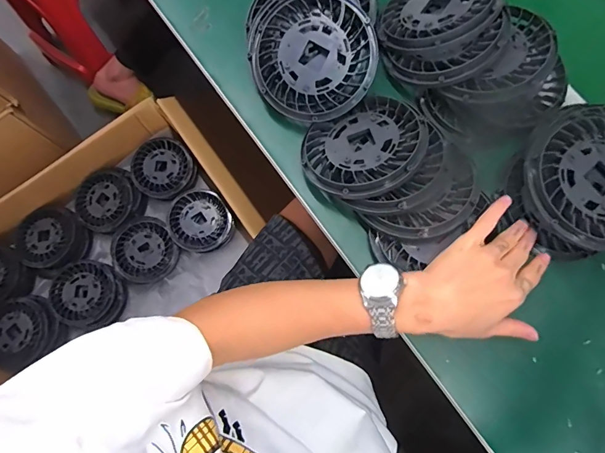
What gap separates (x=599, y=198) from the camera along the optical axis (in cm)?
36.9

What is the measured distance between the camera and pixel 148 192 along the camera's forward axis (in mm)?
887

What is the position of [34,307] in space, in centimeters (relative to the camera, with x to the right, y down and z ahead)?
(-57.5, 17.4, 84.5)

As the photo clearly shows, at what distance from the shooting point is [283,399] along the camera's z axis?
0.464m

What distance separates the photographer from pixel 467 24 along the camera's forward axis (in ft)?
1.351

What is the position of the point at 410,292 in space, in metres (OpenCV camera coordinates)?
(0.093, 0.057, 0.341)

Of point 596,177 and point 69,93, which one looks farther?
point 69,93

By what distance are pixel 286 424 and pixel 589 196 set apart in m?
0.393

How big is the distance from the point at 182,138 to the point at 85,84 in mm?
687

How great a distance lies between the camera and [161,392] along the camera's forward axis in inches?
13.16

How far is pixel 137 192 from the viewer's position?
0.894 metres

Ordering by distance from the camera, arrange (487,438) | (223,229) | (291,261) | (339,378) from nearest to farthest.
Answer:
1. (487,438)
2. (339,378)
3. (291,261)
4. (223,229)

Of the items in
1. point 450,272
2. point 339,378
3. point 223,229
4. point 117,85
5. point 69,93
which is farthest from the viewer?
point 69,93

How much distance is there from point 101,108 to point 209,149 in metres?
0.584

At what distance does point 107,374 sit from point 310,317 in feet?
0.601

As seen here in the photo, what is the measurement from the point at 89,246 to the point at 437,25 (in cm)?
83.4

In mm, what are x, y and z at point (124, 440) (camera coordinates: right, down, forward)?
(-140, 169, 309)

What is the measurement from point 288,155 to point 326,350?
277mm

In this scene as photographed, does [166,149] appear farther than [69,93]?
No

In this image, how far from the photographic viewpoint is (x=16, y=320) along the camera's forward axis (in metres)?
0.836

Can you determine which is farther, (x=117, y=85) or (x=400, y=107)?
(x=117, y=85)

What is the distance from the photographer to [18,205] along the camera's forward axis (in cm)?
85.3

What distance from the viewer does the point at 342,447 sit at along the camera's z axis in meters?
0.425
